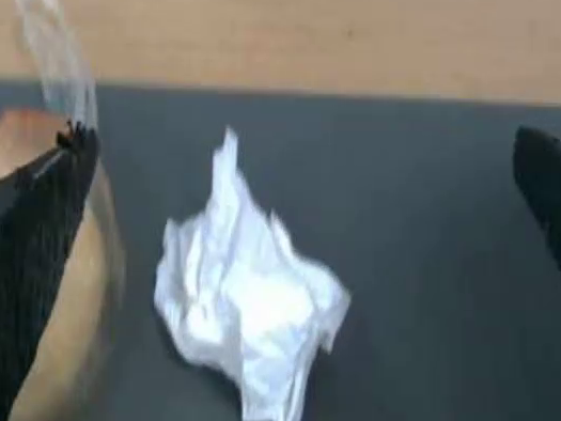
Operator: depth check: point (169, 93) vs point (168, 346), which is farther
Tell me briefly.
Robot: Point (169, 93), by depth.
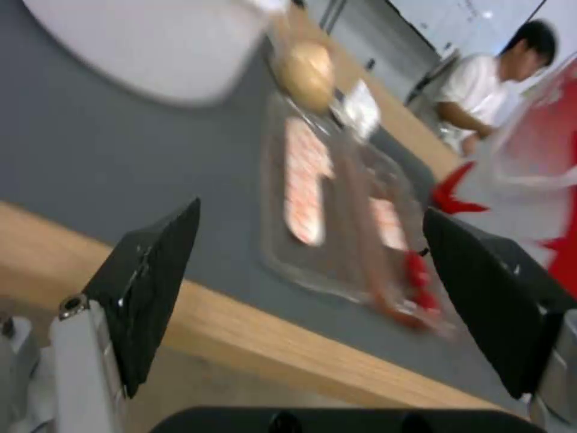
Operator: depth check: point (240, 260) vs point (478, 242), which is farther
Tell me briefly.
Robot: Point (240, 260), by depth.
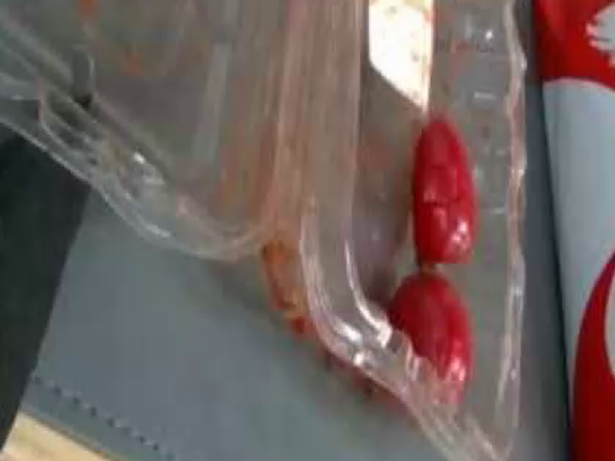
Operator: depth check: point (464, 138) vs point (186, 224), which is farther
Tell me briefly.
Robot: Point (464, 138), by depth.
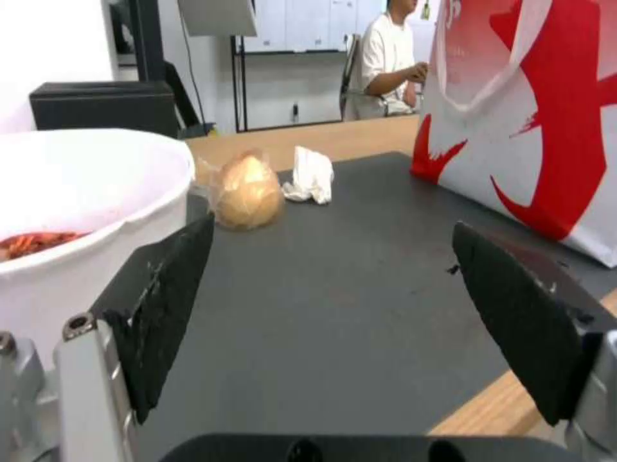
Operator: depth check: point (357, 297) vs point (480, 378), which is farther
Tell me briefly.
Robot: Point (357, 297), by depth.
